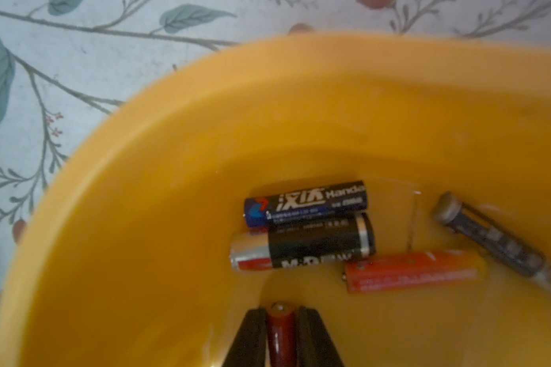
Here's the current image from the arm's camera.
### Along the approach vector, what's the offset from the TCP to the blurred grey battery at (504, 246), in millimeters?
6 mm.

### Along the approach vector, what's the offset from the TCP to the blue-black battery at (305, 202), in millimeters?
16 mm.

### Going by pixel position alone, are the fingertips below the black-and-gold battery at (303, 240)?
Yes.

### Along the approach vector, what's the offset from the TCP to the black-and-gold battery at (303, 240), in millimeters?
8 mm.

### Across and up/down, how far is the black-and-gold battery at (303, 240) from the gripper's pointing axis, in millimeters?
Go 7 mm to the right and 29 mm up.

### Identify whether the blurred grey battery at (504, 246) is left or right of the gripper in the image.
It's right for the blurred grey battery at (504, 246).

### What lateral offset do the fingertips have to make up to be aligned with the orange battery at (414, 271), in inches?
I'd say 1.7 in to the right.

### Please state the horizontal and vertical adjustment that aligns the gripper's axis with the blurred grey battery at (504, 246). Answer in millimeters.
Aligning the claw with the blurred grey battery at (504, 246) in the gripper's frame takes 73 mm to the right and 29 mm up.

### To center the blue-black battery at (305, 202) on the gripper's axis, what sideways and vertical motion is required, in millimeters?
To center the blue-black battery at (305, 202) on the tool axis, the gripper moves 8 mm to the right and 39 mm up.

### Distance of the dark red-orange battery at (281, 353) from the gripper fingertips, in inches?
0.6 in in a straight line.

